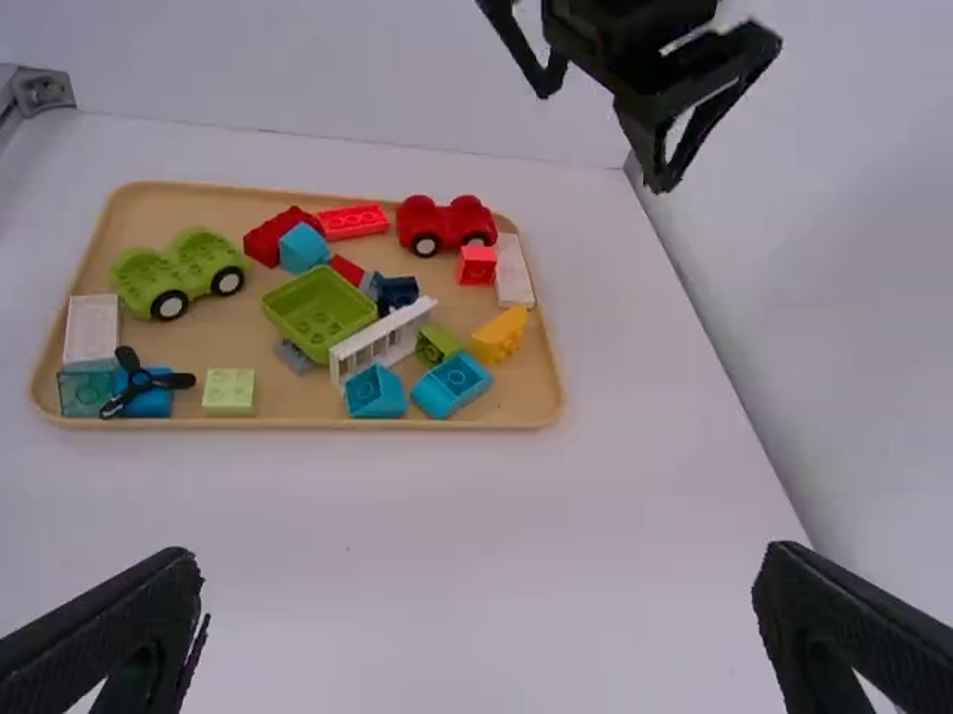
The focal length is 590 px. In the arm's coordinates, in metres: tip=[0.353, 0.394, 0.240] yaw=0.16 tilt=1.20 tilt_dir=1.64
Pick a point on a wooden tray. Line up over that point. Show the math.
Wooden tray: pixel (492, 418)
Where the gripper would land: below the picture
Offset right in the picture ≈ 0.067 m
Offset up in the picture ≈ 0.236 m
Picture right, in the arm's axes = (cos(yaw), sin(yaw)) = (cos(0.16), sin(0.16)) = (0.987, 0.159)
Picture up, in the arm's axes = (-sin(yaw), cos(yaw)) = (-0.159, 0.987)
Move = offset right × picture right + offset up × picture up = 0.067 × (0.987, 0.159) + 0.236 × (-0.159, 0.987) = (0.029, 0.244) m
Target = tip + move = (0.353, 0.394) + (0.029, 0.244) = (0.382, 0.638) m
Distance to move = √(0.029² + 0.244²) = 0.246 m
Lined up before the move (within 0.02 m)? 0.246 ≥ 0.02, so no
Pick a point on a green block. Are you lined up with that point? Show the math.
Green block: pixel (320, 311)
Where the gripper would land: below the picture
Offset right in the picture ≈ -0.076 m
Offset up in the picture ≈ 0.298 m
Picture right, in the arm's axes = (cos(yaw), sin(yaw)) = (cos(0.16), sin(0.16)) = (0.987, 0.159)
Picture up, in the arm's axes = (-sin(yaw), cos(yaw)) = (-0.159, 0.987)
Move = offset right × picture right + offset up × picture up = -0.076 × (0.987, 0.159) + 0.298 × (-0.159, 0.987) = (-0.122, 0.282) m
Target = tip + move = (0.353, 0.394) + (-0.122, 0.282) = (0.231, 0.676) m
Distance to move = √((-0.122)² + 0.282²) = 0.307 m
Lined up (within 0.02 m)? 0.307 ≥ 0.02, so no
